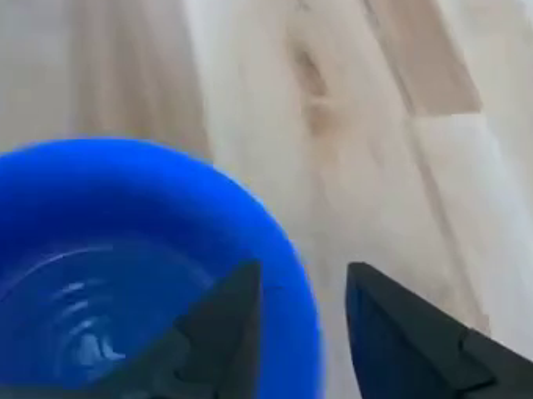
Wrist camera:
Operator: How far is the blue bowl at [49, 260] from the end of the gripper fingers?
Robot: 7.7 cm
